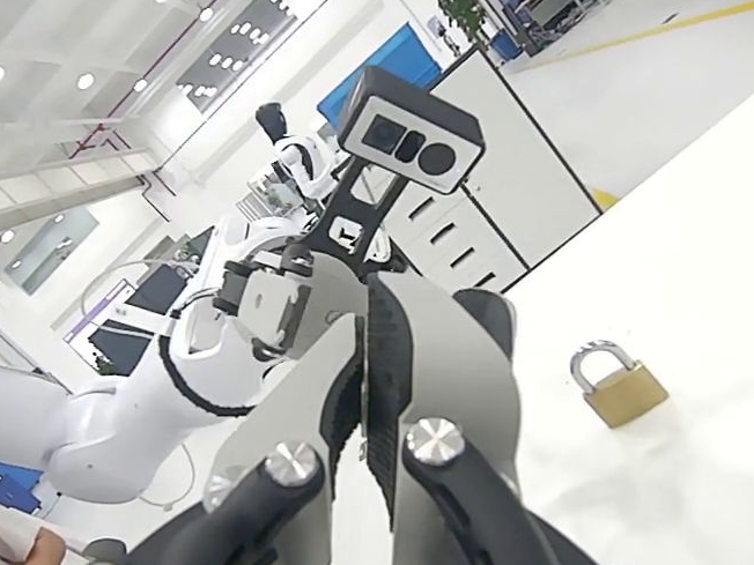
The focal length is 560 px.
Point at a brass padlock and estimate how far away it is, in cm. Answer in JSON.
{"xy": [630, 391], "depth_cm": 35.5}
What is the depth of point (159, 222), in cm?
585.1
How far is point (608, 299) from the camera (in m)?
0.487
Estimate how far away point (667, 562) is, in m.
0.272
